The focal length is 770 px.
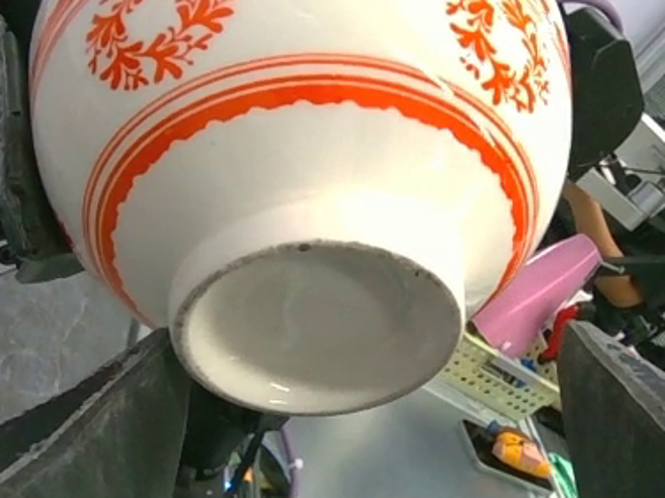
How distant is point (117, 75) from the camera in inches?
4.84

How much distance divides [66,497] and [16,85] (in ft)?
0.371

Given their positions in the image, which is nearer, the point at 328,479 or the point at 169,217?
the point at 169,217

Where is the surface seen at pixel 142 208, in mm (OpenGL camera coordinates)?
(-29, 6, -123)

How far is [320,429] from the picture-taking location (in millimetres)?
714

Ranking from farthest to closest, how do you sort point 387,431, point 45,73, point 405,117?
point 387,431, point 45,73, point 405,117

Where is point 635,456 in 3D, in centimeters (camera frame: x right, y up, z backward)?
(4.1, -2.8, -10.0)

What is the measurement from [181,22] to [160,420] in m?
0.063

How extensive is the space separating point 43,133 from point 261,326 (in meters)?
0.053

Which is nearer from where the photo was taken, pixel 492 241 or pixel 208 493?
pixel 492 241

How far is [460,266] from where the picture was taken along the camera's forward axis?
4.86 inches

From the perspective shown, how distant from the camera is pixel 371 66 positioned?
114 millimetres

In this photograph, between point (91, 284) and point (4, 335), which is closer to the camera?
point (4, 335)

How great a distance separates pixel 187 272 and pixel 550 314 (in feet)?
3.107

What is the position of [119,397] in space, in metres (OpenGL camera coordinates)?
(-0.029, -0.020, -0.107)

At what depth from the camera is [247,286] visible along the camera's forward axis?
122mm

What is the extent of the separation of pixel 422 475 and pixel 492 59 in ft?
2.296

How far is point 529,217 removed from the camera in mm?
135

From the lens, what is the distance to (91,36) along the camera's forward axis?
0.418 feet

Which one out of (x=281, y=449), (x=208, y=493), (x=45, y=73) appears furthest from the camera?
(x=281, y=449)

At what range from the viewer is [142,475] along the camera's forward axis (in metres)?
0.117

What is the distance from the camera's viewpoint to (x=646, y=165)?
987 mm

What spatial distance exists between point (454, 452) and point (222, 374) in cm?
76.4
